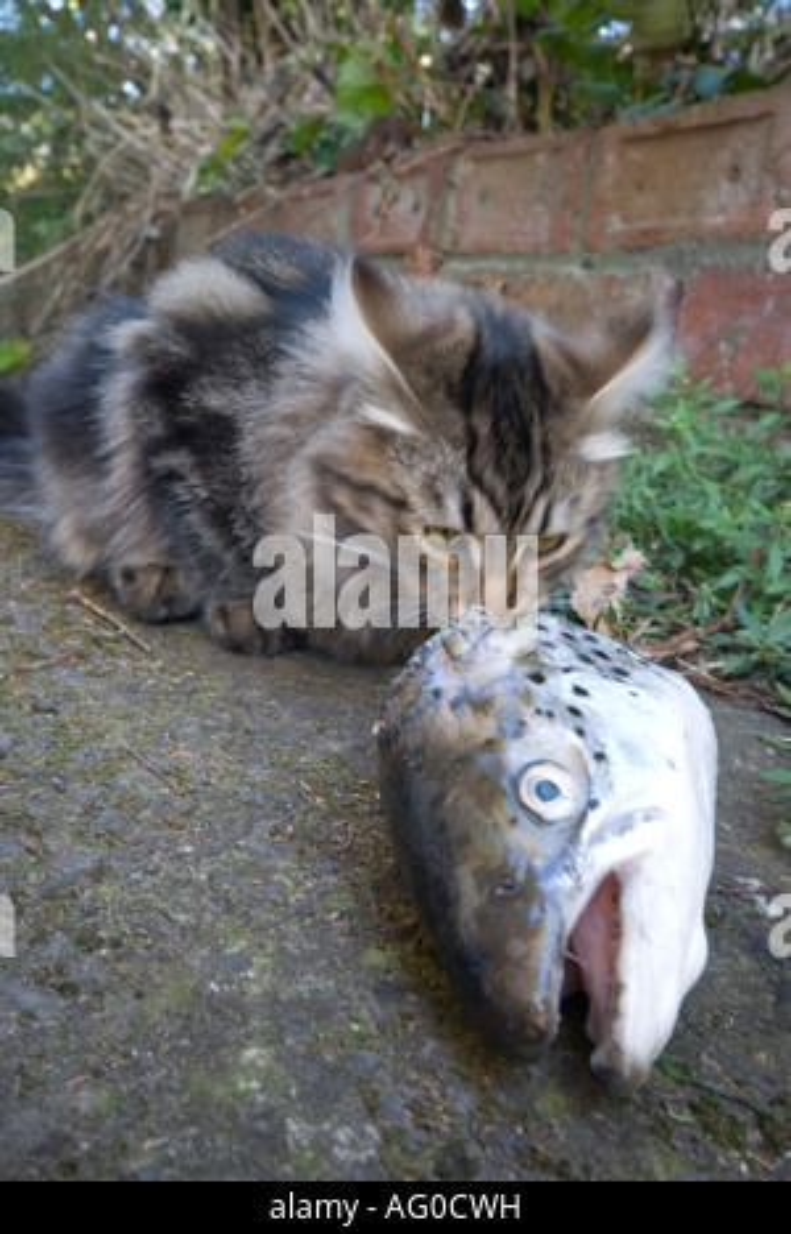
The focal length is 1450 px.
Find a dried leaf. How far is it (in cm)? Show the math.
Location: (605, 589)
Opposite edges: (584, 620), (631, 549)
Apparent size = √((631 - 584)² + (620 - 549)²) = 85 px
Real size ≈ 3.5 cm
Depth = focal length · real size / apparent size = 1450 · 3.5 / 85 = 59.7 cm
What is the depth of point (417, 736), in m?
0.388
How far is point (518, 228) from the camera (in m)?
0.822
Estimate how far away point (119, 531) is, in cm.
62.3
